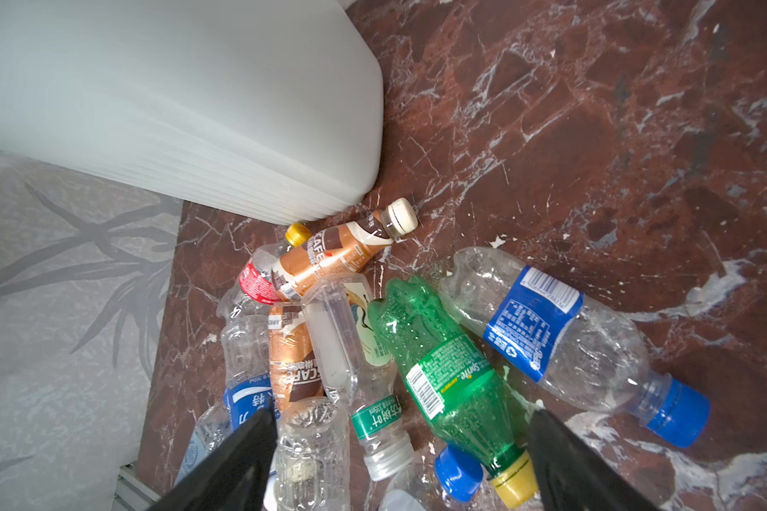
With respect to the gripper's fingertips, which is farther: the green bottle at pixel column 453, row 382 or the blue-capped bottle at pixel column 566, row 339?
the blue-capped bottle
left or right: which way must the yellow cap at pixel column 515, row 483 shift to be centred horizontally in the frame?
left
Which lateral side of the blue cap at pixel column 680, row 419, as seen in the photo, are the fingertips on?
left
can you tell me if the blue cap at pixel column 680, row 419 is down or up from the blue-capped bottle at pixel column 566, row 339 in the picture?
down
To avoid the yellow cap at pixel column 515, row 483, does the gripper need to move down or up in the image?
up
